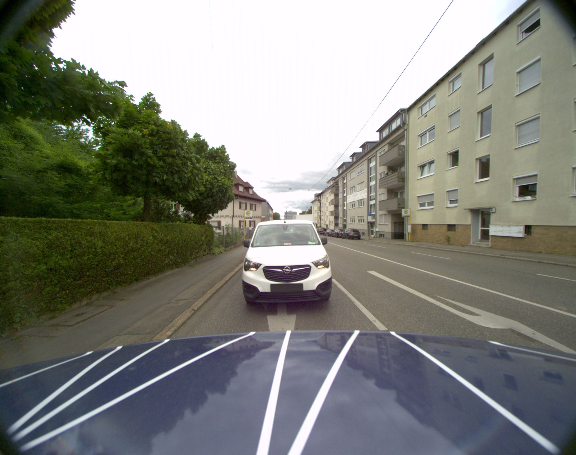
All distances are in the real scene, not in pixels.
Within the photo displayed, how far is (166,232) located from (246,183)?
29406 millimetres

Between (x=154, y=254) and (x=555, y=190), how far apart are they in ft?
56.0

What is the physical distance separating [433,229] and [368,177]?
15.0m

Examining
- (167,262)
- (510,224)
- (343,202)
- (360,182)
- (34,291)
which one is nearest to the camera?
(34,291)

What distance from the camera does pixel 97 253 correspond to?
400 cm

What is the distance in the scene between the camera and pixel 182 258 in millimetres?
7429

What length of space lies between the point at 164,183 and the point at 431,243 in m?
19.9

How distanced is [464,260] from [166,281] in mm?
12840

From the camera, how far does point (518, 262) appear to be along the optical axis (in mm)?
9291

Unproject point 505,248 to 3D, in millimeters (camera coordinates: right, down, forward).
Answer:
(12652, 1069, 11861)

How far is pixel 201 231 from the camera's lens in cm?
956

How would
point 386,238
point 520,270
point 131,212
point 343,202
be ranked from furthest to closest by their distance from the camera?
1. point 343,202
2. point 386,238
3. point 131,212
4. point 520,270

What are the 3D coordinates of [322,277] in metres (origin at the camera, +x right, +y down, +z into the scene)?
(0.61, 0.88, 3.72)

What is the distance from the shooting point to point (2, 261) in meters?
2.66

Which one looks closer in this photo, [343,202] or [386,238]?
[386,238]

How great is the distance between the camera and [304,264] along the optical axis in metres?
3.73

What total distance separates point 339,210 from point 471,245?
118 ft

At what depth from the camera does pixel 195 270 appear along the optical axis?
25.1 feet

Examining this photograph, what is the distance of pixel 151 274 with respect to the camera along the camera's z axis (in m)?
5.75

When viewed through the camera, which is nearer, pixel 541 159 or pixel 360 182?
pixel 541 159

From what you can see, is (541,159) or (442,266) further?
(541,159)

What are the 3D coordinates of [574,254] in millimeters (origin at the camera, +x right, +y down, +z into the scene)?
(12750, 1101, 9043)

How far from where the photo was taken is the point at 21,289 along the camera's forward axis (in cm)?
285
